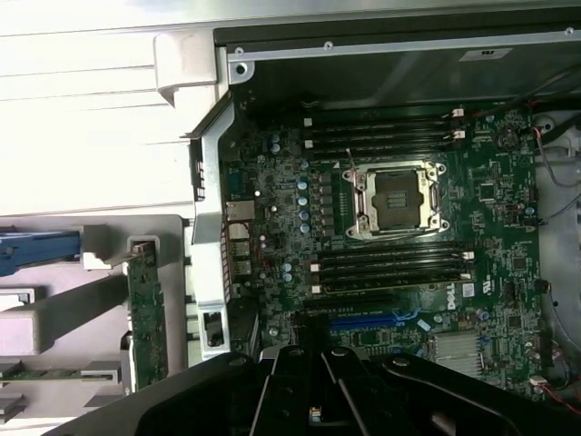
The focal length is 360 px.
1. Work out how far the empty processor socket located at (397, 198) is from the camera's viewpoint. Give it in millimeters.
347 mm
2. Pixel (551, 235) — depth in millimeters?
366 mm
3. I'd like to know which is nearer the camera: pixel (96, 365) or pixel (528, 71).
Pixel (528, 71)
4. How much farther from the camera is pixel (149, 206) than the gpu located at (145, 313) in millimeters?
59 mm
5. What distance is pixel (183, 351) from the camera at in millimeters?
369 mm
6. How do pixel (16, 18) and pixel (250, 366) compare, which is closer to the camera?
Pixel (250, 366)
